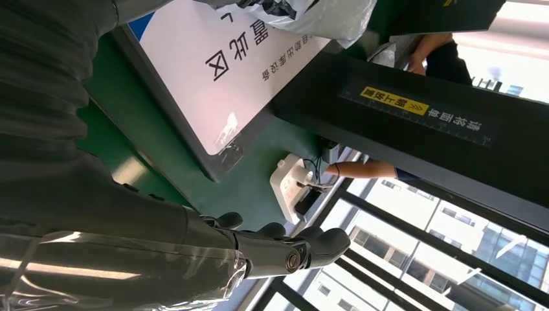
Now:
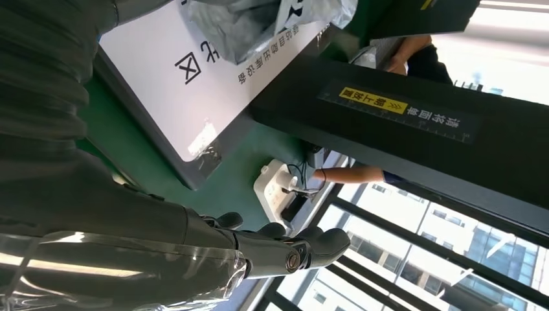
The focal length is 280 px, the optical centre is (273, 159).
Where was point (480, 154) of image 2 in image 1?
[499, 158]
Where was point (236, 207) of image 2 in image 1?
[252, 200]
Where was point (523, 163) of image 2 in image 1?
[543, 169]
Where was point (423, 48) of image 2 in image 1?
[443, 45]
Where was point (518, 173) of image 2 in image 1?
[538, 179]
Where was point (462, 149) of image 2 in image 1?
[481, 152]
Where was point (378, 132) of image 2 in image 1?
[398, 132]
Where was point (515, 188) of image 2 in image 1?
[534, 193]
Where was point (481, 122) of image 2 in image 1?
[502, 126]
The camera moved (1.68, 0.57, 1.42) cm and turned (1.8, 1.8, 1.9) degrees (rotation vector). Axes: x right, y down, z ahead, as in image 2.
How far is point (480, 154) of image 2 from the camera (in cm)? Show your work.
In image 1: (499, 158)
Lens distortion: small
With the camera's turn undone = (499, 158) rotated by (-1.8, -1.8, -1.9) degrees = (485, 160)
Shift in y = 160 - 154 = 6 px, too small to triangulate
Depth by eye ≈ 30.7 cm
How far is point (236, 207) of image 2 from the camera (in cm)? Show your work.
In image 1: (252, 200)
Lens distortion: small
With the camera's turn undone = (252, 200) rotated by (-1.8, -1.8, -1.9) degrees = (245, 210)
Shift in x = 245 - 236 = 9 px, too small to triangulate
Depth by eye ≈ 56.5 cm
